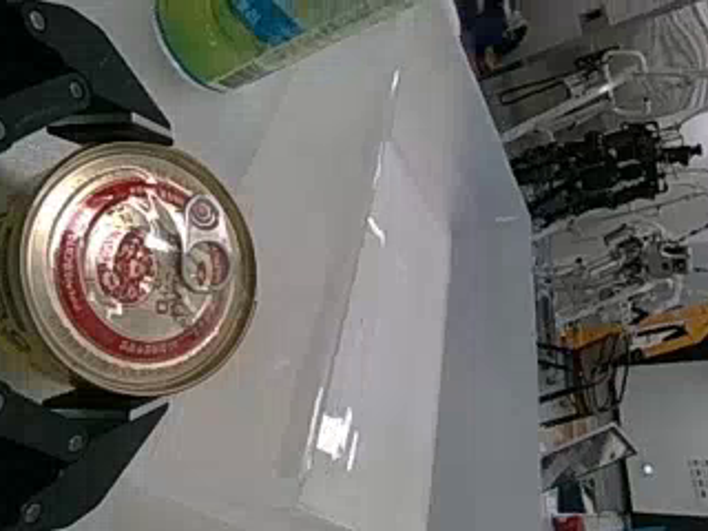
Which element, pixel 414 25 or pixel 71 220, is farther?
pixel 414 25

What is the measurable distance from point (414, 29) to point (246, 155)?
0.578 feet

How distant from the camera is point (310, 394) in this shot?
135mm

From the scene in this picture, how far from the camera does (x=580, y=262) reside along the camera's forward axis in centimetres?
421.8

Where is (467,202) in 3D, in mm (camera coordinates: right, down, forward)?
(116, -64, 482)

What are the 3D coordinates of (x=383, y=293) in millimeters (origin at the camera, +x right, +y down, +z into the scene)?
(23, 21, 367)

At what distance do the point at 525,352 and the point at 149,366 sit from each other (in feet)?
1.092

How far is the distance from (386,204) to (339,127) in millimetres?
175

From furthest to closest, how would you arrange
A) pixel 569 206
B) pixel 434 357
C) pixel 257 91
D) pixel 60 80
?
pixel 569 206 → pixel 434 357 → pixel 257 91 → pixel 60 80

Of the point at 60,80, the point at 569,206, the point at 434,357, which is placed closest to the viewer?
the point at 60,80

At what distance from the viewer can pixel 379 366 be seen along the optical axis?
0.341m

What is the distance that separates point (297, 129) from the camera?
255 mm

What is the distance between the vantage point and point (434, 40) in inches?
13.97

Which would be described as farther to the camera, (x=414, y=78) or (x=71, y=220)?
(x=414, y=78)

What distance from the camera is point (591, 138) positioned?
255.9cm

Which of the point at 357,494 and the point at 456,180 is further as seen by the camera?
the point at 456,180

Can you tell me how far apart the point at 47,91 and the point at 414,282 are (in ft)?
1.096

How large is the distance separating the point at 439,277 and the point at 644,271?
3.819 m

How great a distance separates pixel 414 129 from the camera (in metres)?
0.421

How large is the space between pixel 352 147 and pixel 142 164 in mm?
90

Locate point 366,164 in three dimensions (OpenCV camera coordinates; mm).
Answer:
(5, -40, 190)

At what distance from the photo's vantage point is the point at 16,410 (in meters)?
0.100

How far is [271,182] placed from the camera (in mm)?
234
